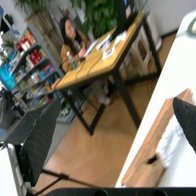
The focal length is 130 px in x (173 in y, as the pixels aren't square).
the cardboard at 156,143 distance to camera (metres): 0.279
the surface at 183,140 distance to camera (metres): 0.309
the surface at 158,102 distance to camera (metres): 0.432
the surface at 98,14 distance to camera (metres): 2.199
the surface at 166,87 distance to camera (metres): 0.452
the surface at 87,61 distance to camera (metres): 1.479
